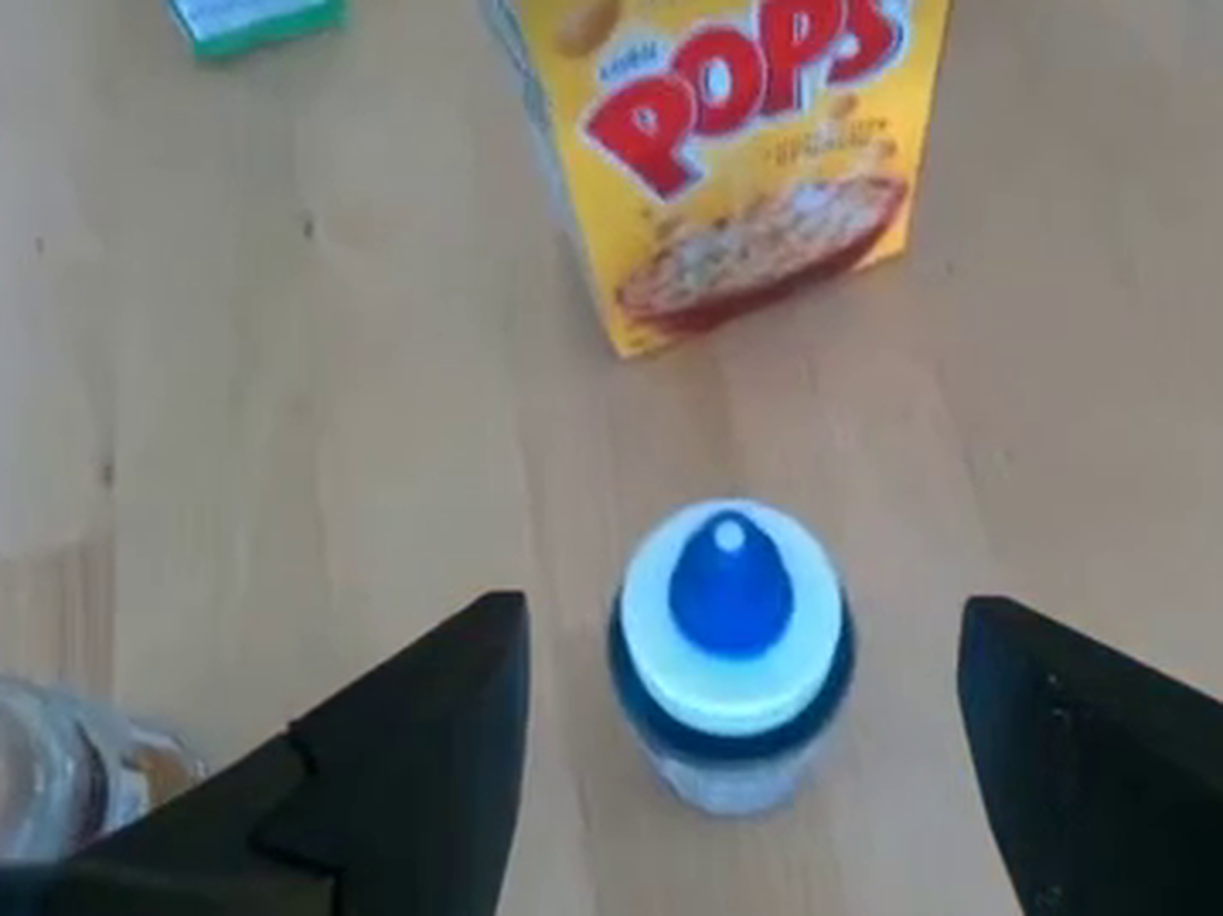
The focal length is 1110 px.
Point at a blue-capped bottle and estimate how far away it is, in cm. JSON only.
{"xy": [730, 614], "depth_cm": 13.0}
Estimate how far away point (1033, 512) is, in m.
0.24
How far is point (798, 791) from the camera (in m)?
0.22
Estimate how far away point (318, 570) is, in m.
0.24
